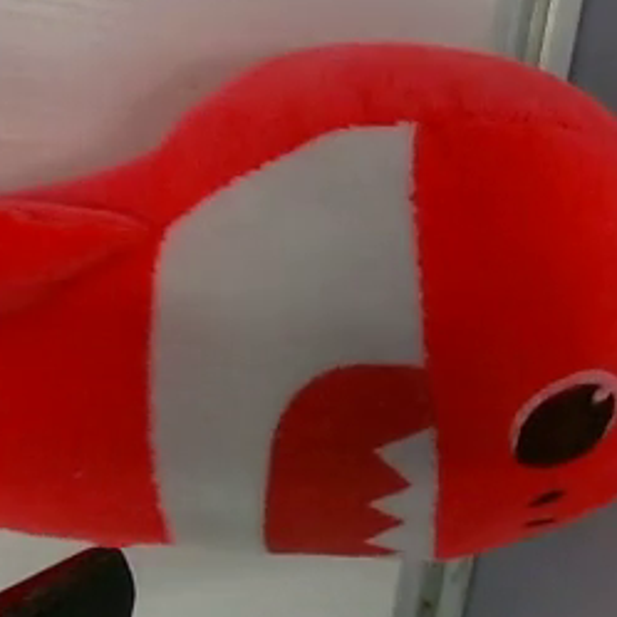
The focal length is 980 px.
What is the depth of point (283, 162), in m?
0.16
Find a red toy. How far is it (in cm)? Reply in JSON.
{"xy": [380, 310], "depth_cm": 16.1}
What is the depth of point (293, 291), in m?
0.16
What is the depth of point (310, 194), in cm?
15.7
